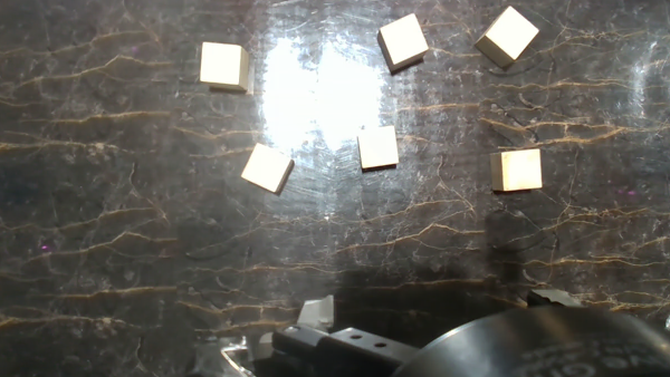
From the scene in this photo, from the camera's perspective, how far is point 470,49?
42.0 centimetres

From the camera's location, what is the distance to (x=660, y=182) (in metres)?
0.421

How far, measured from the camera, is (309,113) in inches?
16.70

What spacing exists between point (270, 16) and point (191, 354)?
0.291m

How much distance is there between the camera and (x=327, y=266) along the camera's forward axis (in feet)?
1.399

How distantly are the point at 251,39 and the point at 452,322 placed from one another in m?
0.291

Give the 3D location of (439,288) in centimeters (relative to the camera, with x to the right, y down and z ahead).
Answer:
(8.8, 8.4, 42.5)

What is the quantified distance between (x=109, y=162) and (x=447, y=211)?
286 millimetres

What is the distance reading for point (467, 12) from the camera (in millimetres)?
419

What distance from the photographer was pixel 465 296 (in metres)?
0.425

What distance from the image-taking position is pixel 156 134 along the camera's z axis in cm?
42.6

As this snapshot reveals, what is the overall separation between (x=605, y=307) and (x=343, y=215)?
0.764 ft

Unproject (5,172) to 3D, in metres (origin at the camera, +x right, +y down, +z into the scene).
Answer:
(-0.275, -0.014, 0.426)

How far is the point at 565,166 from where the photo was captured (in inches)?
16.60

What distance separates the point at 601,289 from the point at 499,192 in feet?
0.387

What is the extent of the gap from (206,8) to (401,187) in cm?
22.1

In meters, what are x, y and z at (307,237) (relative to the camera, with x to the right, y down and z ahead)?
(-0.023, 0.041, 0.426)

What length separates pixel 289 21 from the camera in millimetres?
422
